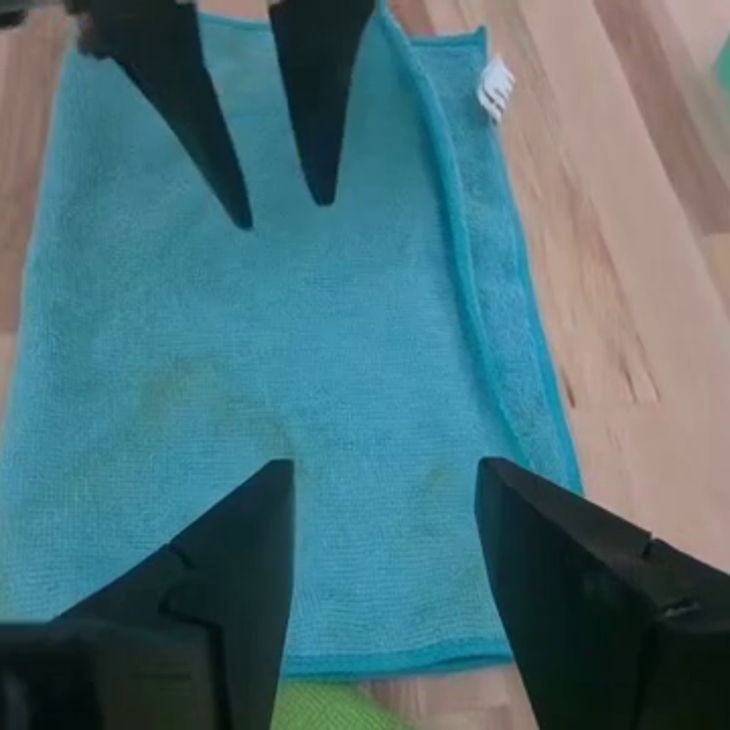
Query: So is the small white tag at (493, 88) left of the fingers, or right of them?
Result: right
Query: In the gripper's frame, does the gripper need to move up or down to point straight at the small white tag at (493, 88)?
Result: up
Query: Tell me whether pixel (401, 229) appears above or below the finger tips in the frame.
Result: above
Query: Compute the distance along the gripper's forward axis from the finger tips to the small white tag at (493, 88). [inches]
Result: 10.0
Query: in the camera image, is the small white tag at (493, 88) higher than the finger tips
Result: yes
